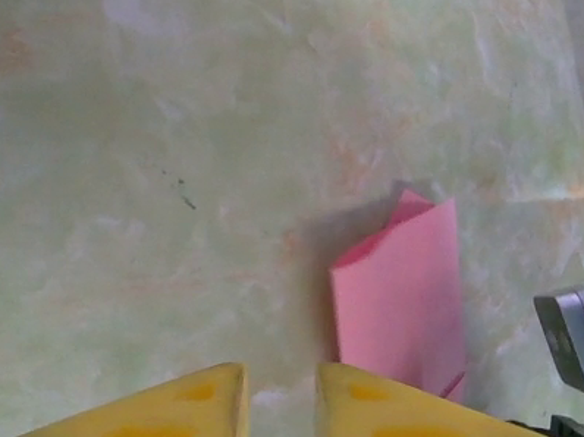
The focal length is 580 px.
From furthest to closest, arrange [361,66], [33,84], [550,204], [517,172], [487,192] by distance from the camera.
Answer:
[550,204] > [517,172] > [487,192] > [361,66] > [33,84]

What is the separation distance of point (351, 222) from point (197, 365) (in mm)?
95

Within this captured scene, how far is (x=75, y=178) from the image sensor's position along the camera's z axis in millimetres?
175

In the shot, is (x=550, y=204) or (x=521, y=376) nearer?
(x=521, y=376)

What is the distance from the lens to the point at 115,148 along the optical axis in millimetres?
183

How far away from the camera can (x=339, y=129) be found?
255 millimetres

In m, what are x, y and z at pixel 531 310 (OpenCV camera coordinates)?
(0.150, 0.057, 0.370)

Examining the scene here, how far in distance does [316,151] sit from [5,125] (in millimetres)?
125

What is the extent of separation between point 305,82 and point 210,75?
0.160ft

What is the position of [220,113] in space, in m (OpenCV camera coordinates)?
(-0.027, -0.039, 0.212)

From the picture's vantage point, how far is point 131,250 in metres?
0.187

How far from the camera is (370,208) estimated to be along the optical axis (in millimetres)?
268

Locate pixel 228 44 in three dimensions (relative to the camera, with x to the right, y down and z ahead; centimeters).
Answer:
(-2.4, -6.6, 21.4)

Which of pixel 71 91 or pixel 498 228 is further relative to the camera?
pixel 498 228

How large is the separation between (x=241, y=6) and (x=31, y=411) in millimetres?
158

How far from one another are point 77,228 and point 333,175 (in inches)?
4.56

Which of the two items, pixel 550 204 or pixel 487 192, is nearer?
pixel 487 192

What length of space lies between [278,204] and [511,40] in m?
0.229

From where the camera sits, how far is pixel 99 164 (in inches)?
7.08

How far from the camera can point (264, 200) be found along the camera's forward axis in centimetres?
22.6

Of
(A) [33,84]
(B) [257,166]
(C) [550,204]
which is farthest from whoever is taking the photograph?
(C) [550,204]

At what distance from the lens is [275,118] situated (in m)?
0.230

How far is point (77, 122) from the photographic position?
17.5 cm
